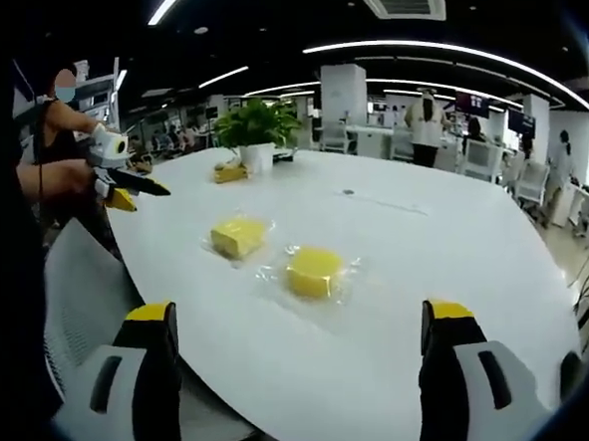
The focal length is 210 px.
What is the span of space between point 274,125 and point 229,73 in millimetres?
5157

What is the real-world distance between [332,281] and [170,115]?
6637 millimetres

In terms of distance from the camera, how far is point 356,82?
14.658ft

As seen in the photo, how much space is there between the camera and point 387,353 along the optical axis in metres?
0.19

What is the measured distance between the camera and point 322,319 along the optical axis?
10.00 inches

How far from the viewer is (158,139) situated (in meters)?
4.77

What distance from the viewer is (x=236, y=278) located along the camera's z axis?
0.33 metres

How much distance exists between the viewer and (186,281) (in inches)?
12.74

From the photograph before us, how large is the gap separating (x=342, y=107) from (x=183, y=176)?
16.696 ft

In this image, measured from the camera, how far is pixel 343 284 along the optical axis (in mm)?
308

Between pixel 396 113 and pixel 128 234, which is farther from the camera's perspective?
pixel 396 113

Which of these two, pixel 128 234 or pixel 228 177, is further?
pixel 228 177

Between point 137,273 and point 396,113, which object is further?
point 396,113

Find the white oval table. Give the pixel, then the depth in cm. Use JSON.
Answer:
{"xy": [456, 246], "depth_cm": 34.9}

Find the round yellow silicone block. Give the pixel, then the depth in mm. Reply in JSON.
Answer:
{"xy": [313, 272], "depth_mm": 283}

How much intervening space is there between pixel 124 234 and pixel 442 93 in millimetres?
7431

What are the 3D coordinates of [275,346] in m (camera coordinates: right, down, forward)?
(-0.023, 0.152, 0.220)

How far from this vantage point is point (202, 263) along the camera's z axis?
36.7 cm

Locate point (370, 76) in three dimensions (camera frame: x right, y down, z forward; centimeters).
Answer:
(222.1, -424.3, 484.8)
